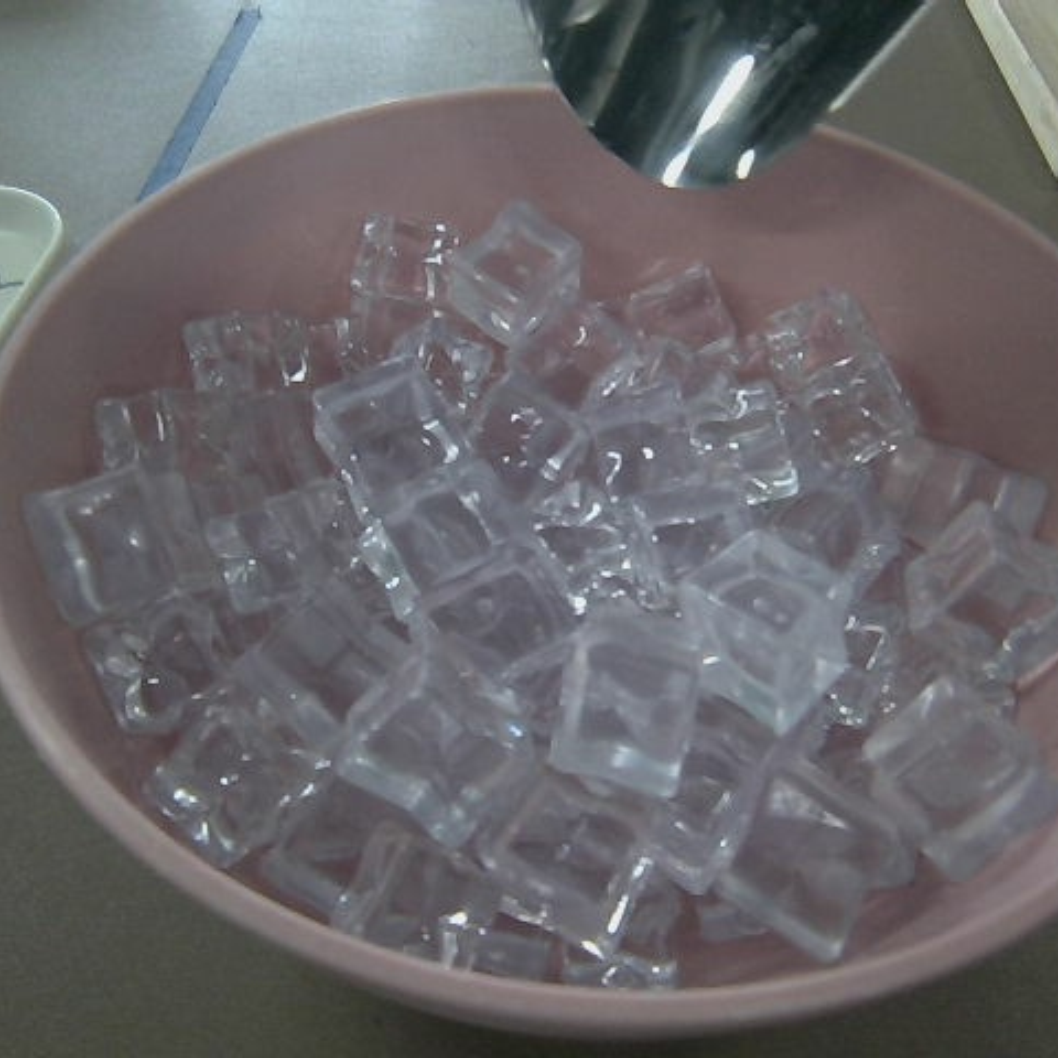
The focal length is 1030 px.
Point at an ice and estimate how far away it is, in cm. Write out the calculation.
Pixel: (964, 783)
Edges: (903, 708), (1014, 839)
Span in pixels = √((1014 − 903)² + (839 − 708)²) = 172 px
Physical span ≈ 2.9 cm
Depth = focal length × physical span ÷ span in pixels = 1030 × 2.9 ÷ 172 = 17.4 cm
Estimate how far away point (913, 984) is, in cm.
11.0
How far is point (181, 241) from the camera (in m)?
0.208
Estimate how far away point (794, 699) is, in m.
0.175
